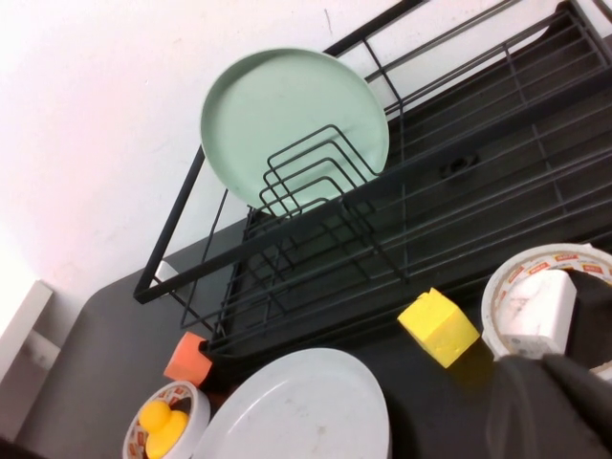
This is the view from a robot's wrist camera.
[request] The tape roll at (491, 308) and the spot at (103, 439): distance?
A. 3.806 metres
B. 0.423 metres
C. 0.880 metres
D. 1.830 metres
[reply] B
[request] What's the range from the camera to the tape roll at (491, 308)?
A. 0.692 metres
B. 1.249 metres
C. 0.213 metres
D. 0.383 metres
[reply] D
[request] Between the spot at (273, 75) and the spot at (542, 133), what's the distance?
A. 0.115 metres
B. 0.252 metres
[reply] B
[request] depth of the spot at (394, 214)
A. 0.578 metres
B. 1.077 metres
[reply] A
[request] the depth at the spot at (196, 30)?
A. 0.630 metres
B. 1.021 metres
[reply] A
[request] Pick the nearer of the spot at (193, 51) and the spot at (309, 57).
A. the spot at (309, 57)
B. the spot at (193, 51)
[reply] A
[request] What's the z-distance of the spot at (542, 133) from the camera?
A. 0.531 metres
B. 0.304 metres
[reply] A
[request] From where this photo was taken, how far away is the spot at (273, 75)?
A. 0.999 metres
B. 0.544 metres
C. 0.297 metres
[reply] B
